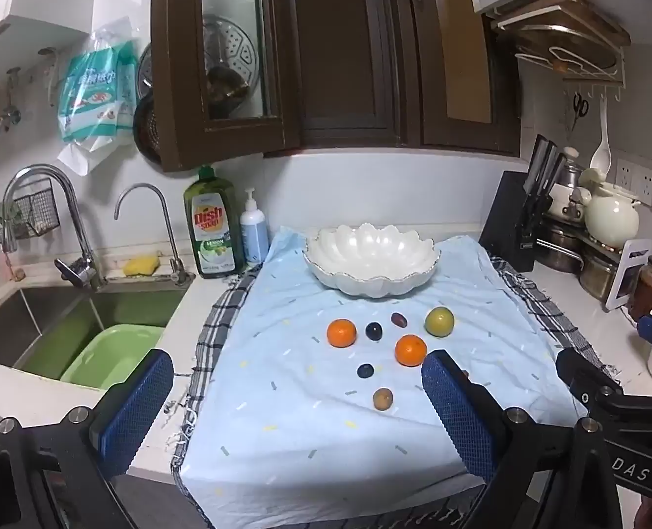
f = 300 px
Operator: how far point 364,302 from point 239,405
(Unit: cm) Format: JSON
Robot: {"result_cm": 29.9}
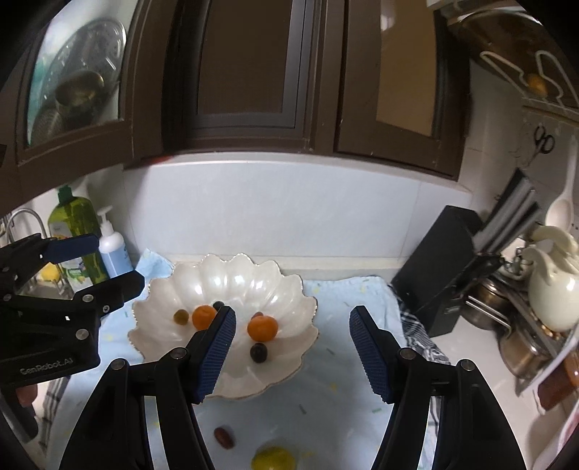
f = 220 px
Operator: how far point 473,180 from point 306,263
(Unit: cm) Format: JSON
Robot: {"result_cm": 47.4}
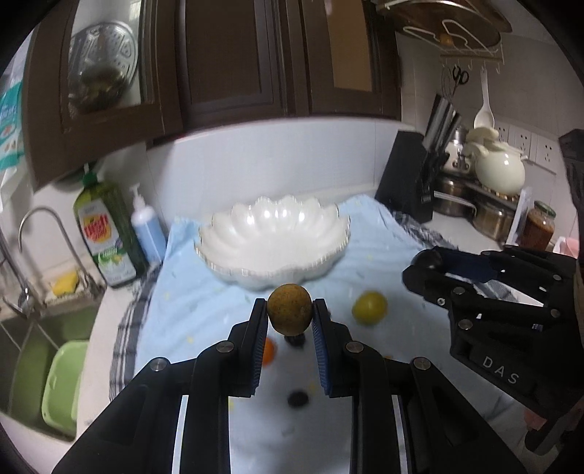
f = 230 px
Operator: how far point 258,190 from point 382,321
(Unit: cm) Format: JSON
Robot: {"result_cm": 39.9}
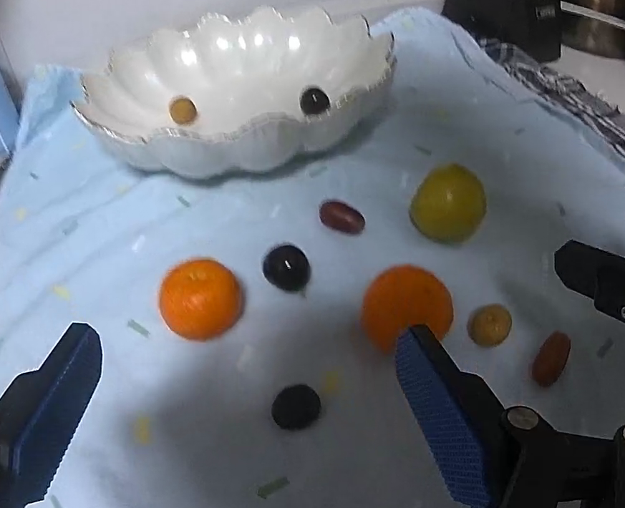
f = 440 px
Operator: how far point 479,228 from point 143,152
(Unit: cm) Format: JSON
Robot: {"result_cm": 23.6}
